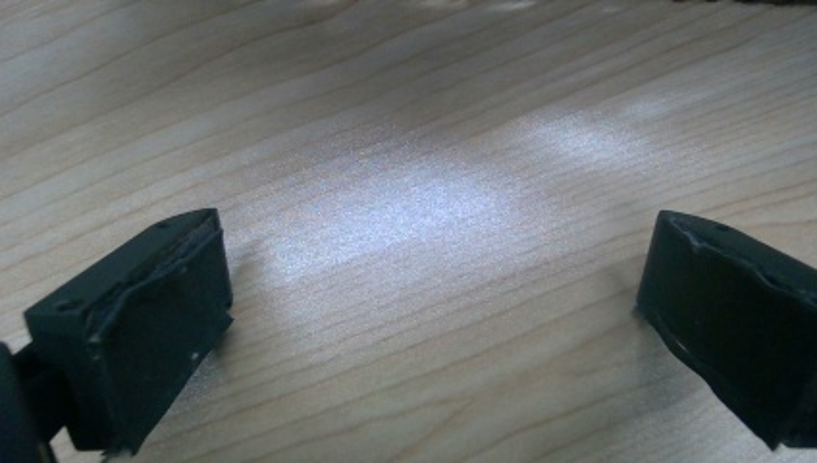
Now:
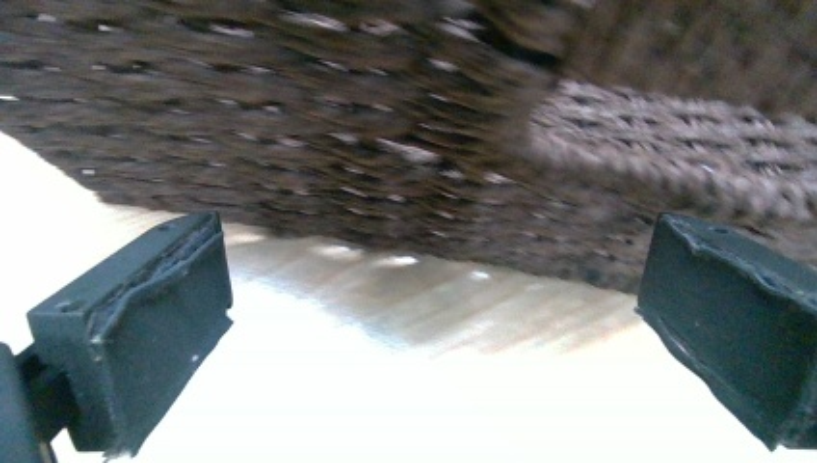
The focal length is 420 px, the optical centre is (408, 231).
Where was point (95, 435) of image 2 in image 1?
on the gripper
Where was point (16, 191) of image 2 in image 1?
out of view
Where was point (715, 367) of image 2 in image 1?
on the gripper
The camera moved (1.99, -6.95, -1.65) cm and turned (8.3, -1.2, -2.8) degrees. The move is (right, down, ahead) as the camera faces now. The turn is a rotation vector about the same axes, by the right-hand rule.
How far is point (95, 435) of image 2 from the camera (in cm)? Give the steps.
In image 1: it moves with the camera, so can't triangulate
Estimated depth ~ 5.7 cm
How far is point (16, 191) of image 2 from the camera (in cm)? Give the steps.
In image 1: out of view, so can't triangulate
Estimated depth ~ 16.1 cm
